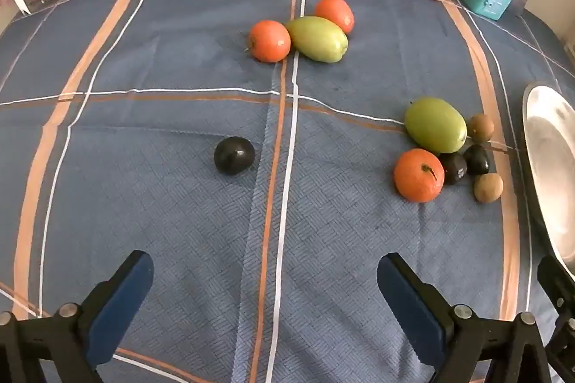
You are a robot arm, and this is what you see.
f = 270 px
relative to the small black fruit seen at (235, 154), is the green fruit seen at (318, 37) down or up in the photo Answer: up
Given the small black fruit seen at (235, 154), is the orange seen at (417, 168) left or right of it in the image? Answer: right
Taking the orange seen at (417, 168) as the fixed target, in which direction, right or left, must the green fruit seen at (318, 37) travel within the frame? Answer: right
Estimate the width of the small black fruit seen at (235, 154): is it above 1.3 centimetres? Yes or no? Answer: yes
